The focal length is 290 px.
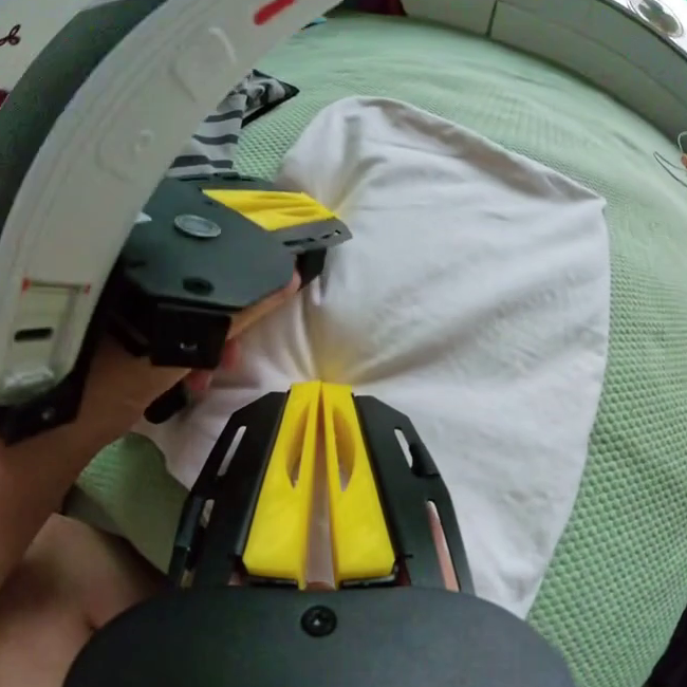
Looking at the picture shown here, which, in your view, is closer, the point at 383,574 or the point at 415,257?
the point at 383,574

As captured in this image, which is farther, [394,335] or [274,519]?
[394,335]

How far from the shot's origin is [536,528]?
0.365 ft

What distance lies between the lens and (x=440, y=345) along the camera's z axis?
153mm

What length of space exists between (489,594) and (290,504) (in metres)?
0.120

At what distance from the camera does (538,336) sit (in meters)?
0.153

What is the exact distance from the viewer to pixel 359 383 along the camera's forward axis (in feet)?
0.484

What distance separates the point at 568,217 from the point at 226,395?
11.23 inches

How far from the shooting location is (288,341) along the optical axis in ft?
0.496

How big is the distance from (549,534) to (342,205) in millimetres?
232

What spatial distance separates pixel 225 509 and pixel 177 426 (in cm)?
10.2

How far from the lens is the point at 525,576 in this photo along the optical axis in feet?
0.332

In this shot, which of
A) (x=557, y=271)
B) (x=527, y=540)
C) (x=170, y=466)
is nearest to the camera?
(x=527, y=540)

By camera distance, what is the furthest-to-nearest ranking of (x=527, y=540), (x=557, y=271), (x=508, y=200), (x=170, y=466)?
1. (x=508, y=200)
2. (x=557, y=271)
3. (x=170, y=466)
4. (x=527, y=540)

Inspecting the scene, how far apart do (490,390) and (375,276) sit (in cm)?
8.8

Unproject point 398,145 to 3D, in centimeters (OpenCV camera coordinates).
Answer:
(4.9, -17.4, 22.9)

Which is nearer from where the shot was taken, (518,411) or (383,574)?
(383,574)

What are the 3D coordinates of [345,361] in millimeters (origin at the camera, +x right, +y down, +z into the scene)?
(1, 9, 150)

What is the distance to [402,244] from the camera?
0.583 ft

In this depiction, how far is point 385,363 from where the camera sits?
5.86 inches

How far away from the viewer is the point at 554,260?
176 millimetres

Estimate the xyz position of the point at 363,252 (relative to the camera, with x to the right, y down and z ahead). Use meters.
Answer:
(0.012, -0.055, 0.173)

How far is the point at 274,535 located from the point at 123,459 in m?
0.168
